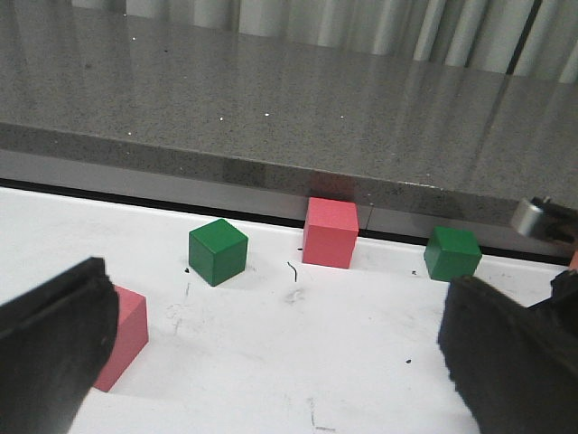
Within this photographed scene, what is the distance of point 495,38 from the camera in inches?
41.53

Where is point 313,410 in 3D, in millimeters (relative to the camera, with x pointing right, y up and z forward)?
(21, -183, 383)

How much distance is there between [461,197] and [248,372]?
1.101 feet

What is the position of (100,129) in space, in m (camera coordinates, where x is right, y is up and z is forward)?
(-0.238, 0.085, 0.561)

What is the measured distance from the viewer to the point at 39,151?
56.3 centimetres

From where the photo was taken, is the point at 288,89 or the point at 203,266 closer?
the point at 203,266

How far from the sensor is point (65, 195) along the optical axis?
0.595 m

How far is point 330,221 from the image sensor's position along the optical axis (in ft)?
1.704

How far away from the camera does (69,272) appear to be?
8.0cm

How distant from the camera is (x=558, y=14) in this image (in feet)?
3.392

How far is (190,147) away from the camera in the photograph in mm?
552

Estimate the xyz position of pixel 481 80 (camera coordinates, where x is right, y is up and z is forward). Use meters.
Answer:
(0.435, 0.265, 1.010)

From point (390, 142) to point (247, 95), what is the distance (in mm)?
249

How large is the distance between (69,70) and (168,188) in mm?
294

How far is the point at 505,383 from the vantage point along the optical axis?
7.9cm

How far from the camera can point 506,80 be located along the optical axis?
1.031 metres

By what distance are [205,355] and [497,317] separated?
376 millimetres

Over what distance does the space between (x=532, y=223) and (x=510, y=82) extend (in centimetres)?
81.2

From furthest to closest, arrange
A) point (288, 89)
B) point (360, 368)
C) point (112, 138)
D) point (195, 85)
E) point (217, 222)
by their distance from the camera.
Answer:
1. point (288, 89)
2. point (195, 85)
3. point (112, 138)
4. point (217, 222)
5. point (360, 368)

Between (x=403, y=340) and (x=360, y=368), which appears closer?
(x=360, y=368)

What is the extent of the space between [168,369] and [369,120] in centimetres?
48.0

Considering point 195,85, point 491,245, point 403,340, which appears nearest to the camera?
point 403,340
